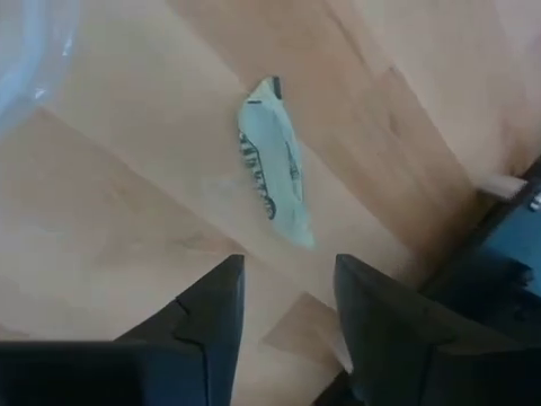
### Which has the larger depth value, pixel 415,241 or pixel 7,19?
Pixel 415,241.

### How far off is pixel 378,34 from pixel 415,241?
9.6 centimeters.

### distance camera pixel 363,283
8.5 centimeters.

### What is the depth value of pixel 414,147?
15.4 centimeters.

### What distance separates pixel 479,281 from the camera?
17.0 centimeters.

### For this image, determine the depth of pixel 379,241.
16.8 centimeters.

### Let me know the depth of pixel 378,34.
12.9 centimeters.

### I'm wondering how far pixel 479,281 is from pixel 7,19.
19.9 centimeters.

